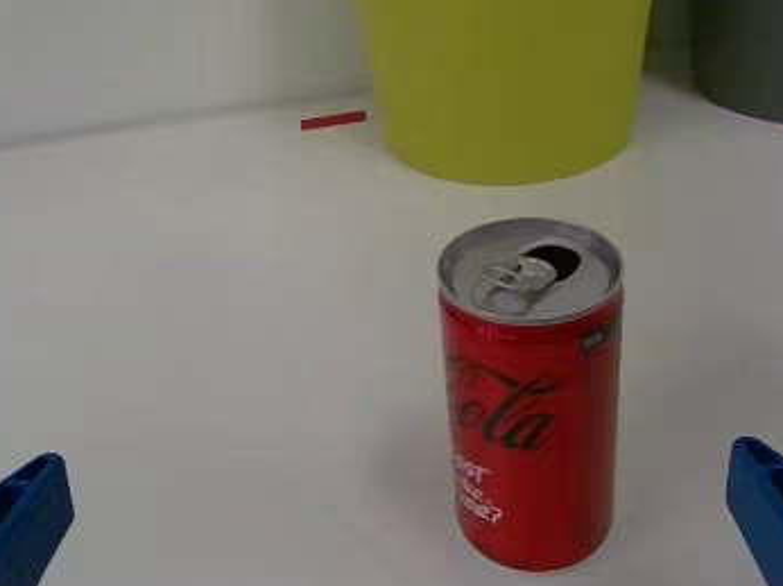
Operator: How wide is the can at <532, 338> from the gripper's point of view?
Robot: 4.8 centimetres
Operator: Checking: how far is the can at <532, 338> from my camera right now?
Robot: 23.4 centimetres
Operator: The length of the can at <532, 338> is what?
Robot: 11.1 centimetres
